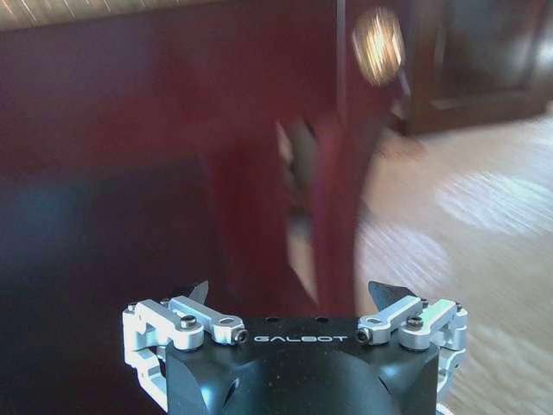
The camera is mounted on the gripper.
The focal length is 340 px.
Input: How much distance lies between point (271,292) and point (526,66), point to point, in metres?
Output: As the crow flies, point (271,292) to point (526,66) is 1.69 meters.
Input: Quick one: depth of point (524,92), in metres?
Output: Point (524,92) has a depth from the camera of 1.66 meters.
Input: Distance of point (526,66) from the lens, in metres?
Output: Point (526,66) lies at roughly 1.61 meters from the camera.
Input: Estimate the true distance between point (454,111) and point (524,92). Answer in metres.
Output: Between point (454,111) and point (524,92), the distance is 0.38 meters.
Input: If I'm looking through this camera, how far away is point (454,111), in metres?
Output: The estimated depth of point (454,111) from the camera is 1.64 meters.
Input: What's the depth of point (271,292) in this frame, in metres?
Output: Point (271,292) appears at a camera distance of 0.86 meters.
